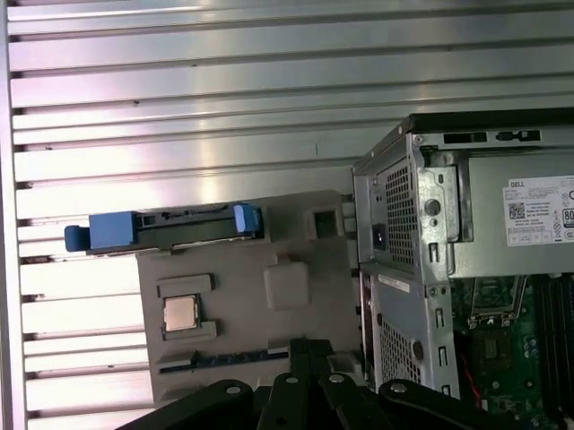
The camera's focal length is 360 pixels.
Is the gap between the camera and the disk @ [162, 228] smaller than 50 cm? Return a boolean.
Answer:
True
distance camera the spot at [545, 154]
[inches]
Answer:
About 8.8 in.
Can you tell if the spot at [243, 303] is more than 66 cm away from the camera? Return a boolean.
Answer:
False
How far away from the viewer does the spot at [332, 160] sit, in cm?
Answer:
About 38.4 cm.
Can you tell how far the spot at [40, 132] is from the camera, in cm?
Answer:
About 37.9 cm.
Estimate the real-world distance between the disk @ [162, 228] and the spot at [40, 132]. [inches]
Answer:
About 10.4 in.
